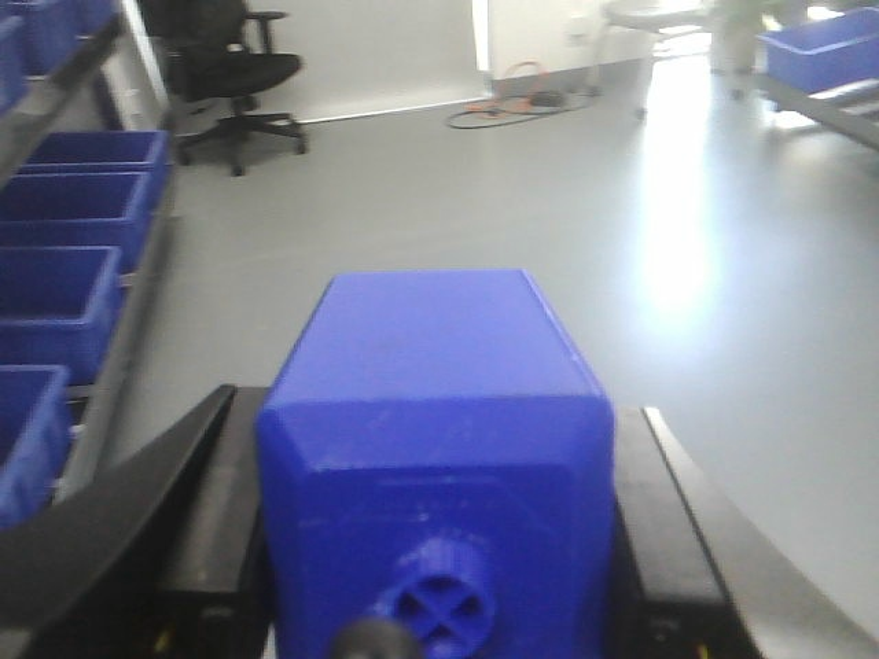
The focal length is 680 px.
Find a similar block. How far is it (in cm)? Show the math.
Pixel: (434, 426)
Edge pixels: (260, 464), (610, 464)
Size in pixels = 610 - 260 = 350 px
Actual size ≈ 4.2 cm
Depth = focal length * actual size / size in pixels = 680 * 4.2 / 350 = 8.2 cm
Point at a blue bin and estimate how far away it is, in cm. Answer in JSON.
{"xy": [35, 418], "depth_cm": 118.6}
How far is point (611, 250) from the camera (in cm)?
217.2
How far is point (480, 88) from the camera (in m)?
3.635
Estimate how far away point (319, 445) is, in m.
0.079
